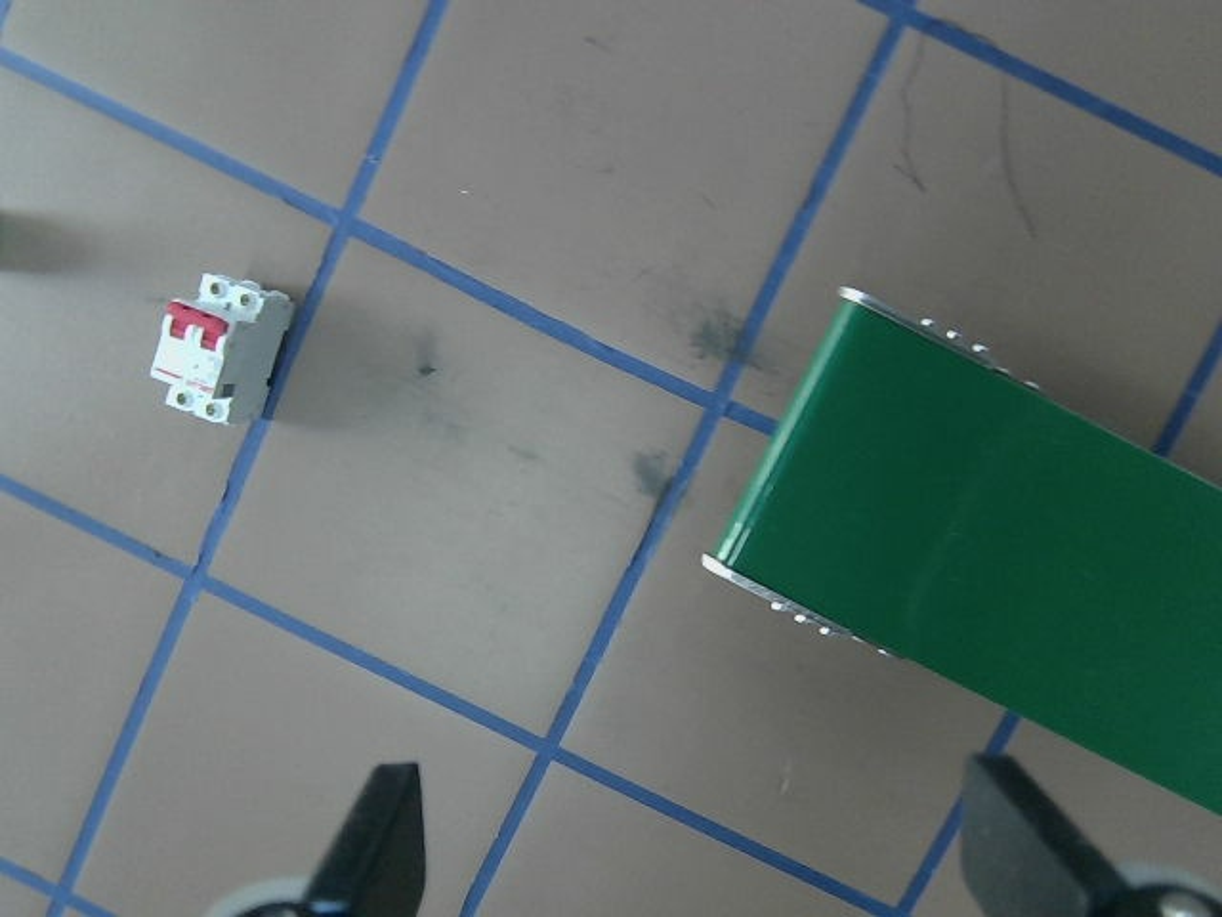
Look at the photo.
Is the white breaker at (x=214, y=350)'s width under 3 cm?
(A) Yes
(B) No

B

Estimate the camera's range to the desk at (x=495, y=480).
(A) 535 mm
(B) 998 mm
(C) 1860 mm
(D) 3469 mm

A

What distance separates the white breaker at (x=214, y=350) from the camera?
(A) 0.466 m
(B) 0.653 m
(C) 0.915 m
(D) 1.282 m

A

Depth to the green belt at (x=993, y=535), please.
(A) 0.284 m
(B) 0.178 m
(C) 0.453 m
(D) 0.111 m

C

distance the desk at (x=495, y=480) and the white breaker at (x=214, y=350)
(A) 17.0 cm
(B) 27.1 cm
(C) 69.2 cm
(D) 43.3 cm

A

